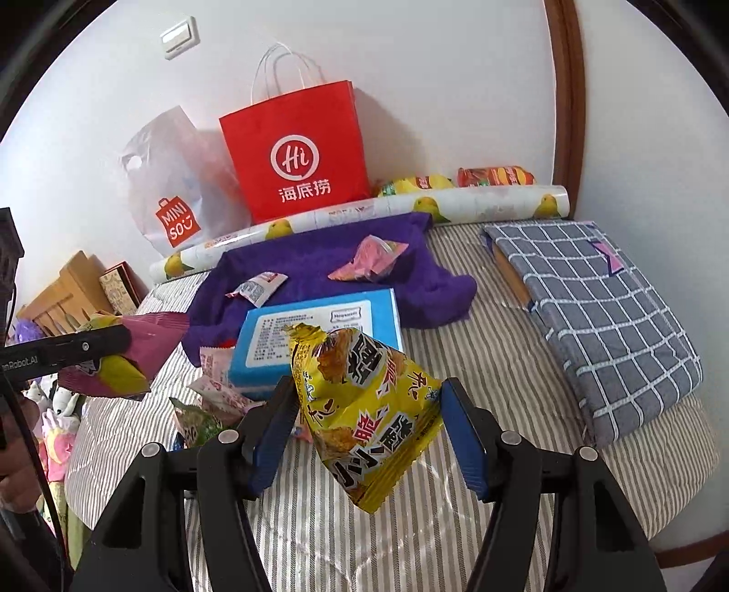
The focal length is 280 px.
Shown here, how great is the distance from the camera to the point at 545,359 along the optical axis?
0.246m

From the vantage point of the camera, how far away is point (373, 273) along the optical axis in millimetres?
323

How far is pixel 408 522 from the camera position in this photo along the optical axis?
165mm

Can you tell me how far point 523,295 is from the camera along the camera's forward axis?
306mm

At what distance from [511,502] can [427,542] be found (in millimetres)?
162

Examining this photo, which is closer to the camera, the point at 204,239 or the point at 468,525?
the point at 468,525

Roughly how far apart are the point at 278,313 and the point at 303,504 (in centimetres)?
17.9

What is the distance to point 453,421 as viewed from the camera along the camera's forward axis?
0.320ft

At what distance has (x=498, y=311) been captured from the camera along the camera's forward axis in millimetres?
305

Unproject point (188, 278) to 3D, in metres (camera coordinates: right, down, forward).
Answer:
(-0.375, -0.066, 0.489)

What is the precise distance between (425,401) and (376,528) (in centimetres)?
13.9

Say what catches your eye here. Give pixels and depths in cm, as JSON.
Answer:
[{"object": "purple towel", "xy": [319, 273], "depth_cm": 40.4}, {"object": "yellow snack bag", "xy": [369, 419], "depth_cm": 9.8}, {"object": "grey-striped quilt", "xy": [501, 341], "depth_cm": 27.3}, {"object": "blue tissue pack", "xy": [319, 319], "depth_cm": 25.3}, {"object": "fruit-printed roll", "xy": [365, 212], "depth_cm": 43.7}]

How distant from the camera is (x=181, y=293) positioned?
1.498 ft

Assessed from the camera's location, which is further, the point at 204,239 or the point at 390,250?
the point at 204,239

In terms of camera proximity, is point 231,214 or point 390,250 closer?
point 390,250

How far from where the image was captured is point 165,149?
329 millimetres

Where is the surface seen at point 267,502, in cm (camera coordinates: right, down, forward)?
(-8.7, 16.3, 18.5)

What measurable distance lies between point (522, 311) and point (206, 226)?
544 mm
